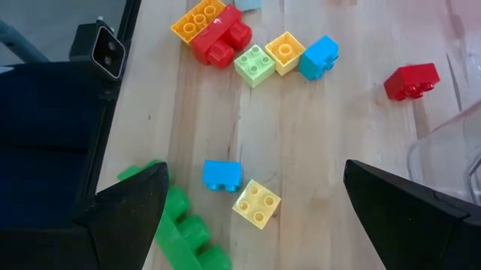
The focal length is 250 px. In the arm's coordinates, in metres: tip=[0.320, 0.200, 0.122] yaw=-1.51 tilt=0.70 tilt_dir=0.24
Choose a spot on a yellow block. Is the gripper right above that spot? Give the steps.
Yellow block: pixel (258, 202)
Going straight down, the gripper lands at: (270, 196)
Error right in the image ~ -0.011 m
Error up in the image ~ -0.004 m
Image right, in the arm's axes = (cos(yaw), sin(yaw)) = (cos(-1.51), sin(-1.51)) = (0.061, -0.998)
Image up, in the arm's axes = (-sin(yaw), cos(yaw)) = (0.998, 0.061)
Move = error right * image right + error up * image up = -0.011 * (0.061, -0.998) + (-0.004) * (0.998, 0.061) = (-0.005, 0.011) m
New position = tip + move = (0.320, 0.200) + (-0.005, 0.011) = (0.315, 0.211) m
Length of the move = sqrt((-0.005)**2 + 0.011**2) = 0.012 m
Lined up (within 0.02 m)? 0.012 < 0.02, so yes
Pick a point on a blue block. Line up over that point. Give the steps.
Blue block: pixel (319, 56)
Going straight down, the gripper lands at: (270, 196)
Error right in the image ~ 0.052 m
Error up in the image ~ 0.132 m
Image right, in the arm's axes = (cos(yaw), sin(yaw)) = (cos(-1.51), sin(-1.51)) = (0.061, -0.998)
Image up, in the arm's axes = (-sin(yaw), cos(yaw)) = (0.998, 0.061)
Move = error right * image right + error up * image up = 0.052 * (0.061, -0.998) + 0.132 * (0.998, 0.061) = (0.135, -0.044) m
New position = tip + move = (0.320, 0.200) + (0.135, -0.044) = (0.455, 0.156) m
Length of the move = sqrt(0.135**2 + (-0.044)**2) = 0.142 m
Lined up before moving (within 0.02 m)? 0.142 >= 0.02, so no
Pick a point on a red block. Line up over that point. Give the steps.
Red block: pixel (224, 37)
Going straight down, the gripper lands at: (270, 196)
Error right in the image ~ -0.044 m
Error up in the image ~ 0.167 m
Image right, in the arm's axes = (cos(yaw), sin(yaw)) = (cos(-1.51), sin(-1.51)) = (0.061, -0.998)
Image up, in the arm's axes = (-sin(yaw), cos(yaw)) = (0.998, 0.061)
Move = error right * image right + error up * image up = -0.044 * (0.061, -0.998) + 0.167 * (0.998, 0.061) = (0.164, 0.054) m
New position = tip + move = (0.320, 0.200) + (0.164, 0.054) = (0.484, 0.254) m
Length of the move = sqrt(0.164**2 + 0.054**2) = 0.173 m
Lined up before moving (within 0.02 m)? 0.173 >= 0.02, so no
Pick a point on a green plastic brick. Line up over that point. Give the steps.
Green plastic brick: pixel (254, 64)
Going straight down, the gripper lands at: (270, 196)
Error right in the image ~ -0.012 m
Error up in the image ~ 0.134 m
Image right, in the arm's axes = (cos(yaw), sin(yaw)) = (cos(-1.51), sin(-1.51)) = (0.061, -0.998)
Image up, in the arm's axes = (-sin(yaw), cos(yaw)) = (0.998, 0.061)
Move = error right * image right + error up * image up = -0.012 * (0.061, -0.998) + 0.134 * (0.998, 0.061) = (0.133, 0.020) m
New position = tip + move = (0.320, 0.200) + (0.133, 0.020) = (0.453, 0.220) m
Length of the move = sqrt(0.133**2 + 0.020**2) = 0.134 m
Lined up before moving (within 0.02 m)? 0.134 >= 0.02, so no
